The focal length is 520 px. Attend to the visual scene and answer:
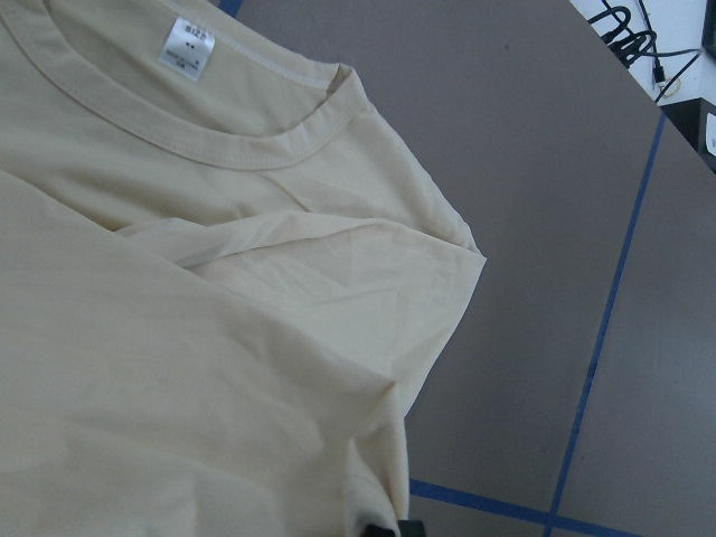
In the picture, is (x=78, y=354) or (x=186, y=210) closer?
(x=78, y=354)

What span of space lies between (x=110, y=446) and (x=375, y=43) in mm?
267

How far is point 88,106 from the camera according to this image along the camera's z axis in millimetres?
236

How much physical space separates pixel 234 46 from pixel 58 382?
18.5 cm

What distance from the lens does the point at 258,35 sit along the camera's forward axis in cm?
28.0

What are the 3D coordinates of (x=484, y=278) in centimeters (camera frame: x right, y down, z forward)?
(9.3, 0.5, 38.4)

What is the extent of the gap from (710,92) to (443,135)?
2.142ft

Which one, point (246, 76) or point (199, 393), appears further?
point (246, 76)

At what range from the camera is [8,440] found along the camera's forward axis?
0.212 m

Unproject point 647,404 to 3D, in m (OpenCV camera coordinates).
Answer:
(0.287, 0.132, 0.517)

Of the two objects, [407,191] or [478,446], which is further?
[478,446]

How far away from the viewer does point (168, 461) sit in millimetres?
235

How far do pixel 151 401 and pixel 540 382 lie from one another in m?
0.306

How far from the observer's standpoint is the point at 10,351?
0.217 meters

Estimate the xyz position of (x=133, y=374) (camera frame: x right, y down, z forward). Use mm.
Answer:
(-104, 48, 241)

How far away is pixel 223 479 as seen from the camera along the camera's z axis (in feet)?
0.780

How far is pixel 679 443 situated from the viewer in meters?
0.558

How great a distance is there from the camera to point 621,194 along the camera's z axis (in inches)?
18.82

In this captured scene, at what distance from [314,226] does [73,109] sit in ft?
0.426

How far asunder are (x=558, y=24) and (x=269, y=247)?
0.313 meters

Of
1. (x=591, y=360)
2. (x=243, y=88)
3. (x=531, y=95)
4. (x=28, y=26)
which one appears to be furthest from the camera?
(x=591, y=360)

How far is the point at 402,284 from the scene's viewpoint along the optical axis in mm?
333

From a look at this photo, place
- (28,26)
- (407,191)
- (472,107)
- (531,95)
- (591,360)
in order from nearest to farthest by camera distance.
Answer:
(28,26), (407,191), (472,107), (531,95), (591,360)
